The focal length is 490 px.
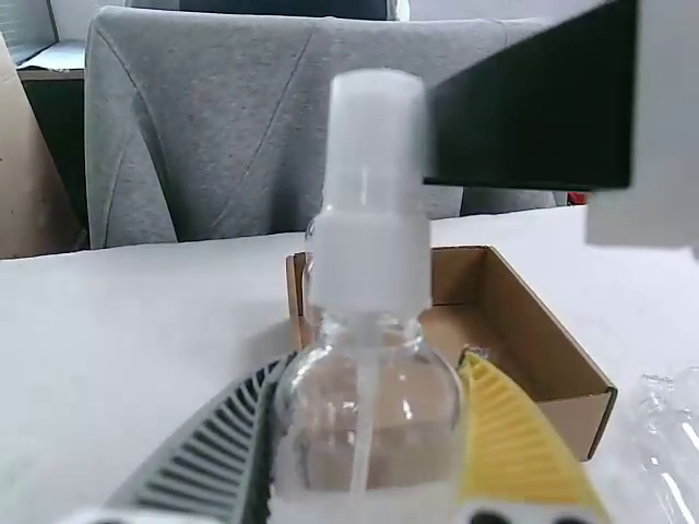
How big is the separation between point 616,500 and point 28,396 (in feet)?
1.046

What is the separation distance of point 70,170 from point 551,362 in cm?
168.0

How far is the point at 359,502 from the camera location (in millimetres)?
121

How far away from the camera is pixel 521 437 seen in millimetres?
112

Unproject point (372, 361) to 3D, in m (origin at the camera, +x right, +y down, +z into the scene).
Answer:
(0.006, 0.025, 0.122)

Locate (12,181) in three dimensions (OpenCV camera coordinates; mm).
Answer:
(-853, -202, 1246)

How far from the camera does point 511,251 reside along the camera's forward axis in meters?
0.457

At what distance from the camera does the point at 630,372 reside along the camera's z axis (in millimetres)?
311

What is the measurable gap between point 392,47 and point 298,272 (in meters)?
0.256

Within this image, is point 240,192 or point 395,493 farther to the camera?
point 240,192

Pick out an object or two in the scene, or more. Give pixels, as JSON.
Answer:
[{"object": "clear bottle", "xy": [366, 436]}]

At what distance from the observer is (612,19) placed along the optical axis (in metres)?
0.062

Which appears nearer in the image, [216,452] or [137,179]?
[216,452]

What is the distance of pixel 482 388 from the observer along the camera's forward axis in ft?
0.416

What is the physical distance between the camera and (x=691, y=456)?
25.4cm

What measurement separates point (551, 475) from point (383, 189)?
0.072 meters

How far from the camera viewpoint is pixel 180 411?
0.278 m

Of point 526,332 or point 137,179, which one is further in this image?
point 137,179
